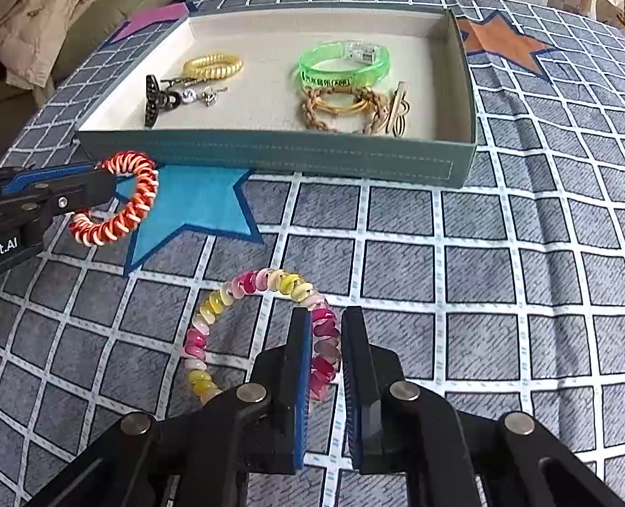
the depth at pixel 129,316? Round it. about 19 centimetres
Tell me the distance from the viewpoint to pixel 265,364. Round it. about 9 centimetres
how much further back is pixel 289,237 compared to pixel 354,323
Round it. about 10 centimetres
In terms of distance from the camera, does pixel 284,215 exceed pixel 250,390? yes
